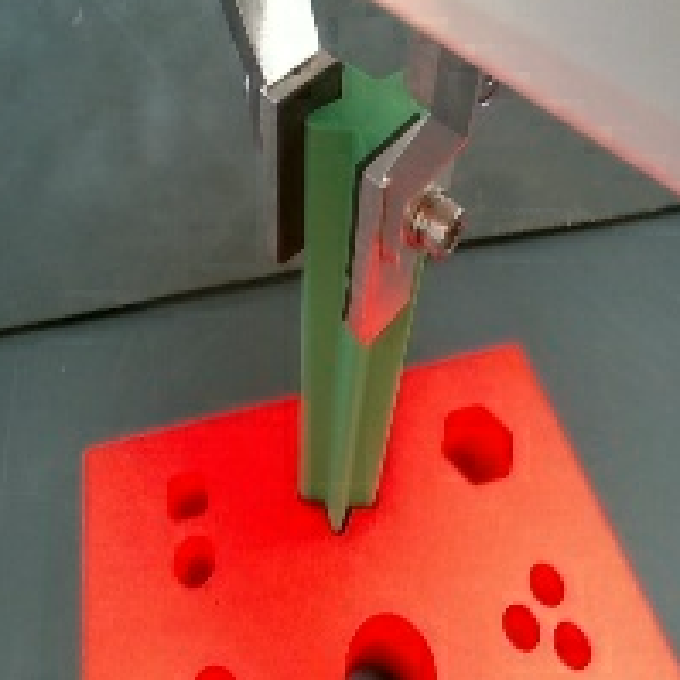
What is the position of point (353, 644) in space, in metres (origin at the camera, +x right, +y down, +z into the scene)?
(0.006, 0.095, 0.219)

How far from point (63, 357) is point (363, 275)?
278 mm

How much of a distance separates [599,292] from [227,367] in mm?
272

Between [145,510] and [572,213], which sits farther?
[572,213]

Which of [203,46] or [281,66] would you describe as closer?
[281,66]

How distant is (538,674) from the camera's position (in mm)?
212

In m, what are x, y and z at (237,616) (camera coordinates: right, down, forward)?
(-0.042, 0.085, 0.213)

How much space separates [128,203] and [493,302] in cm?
25.8

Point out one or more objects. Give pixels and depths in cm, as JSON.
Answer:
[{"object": "red block", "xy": [524, 671], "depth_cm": 21.2}]

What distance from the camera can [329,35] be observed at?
0.373 m

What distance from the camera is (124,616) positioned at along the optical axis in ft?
0.685

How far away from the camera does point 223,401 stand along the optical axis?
0.329m

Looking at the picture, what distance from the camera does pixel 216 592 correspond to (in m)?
0.217

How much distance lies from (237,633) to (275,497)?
0.163 ft

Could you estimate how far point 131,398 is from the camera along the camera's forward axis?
0.324m

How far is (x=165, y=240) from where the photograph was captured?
35.7 centimetres

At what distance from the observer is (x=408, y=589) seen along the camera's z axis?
22.5cm

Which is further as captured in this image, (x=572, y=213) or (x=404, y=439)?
(x=572, y=213)
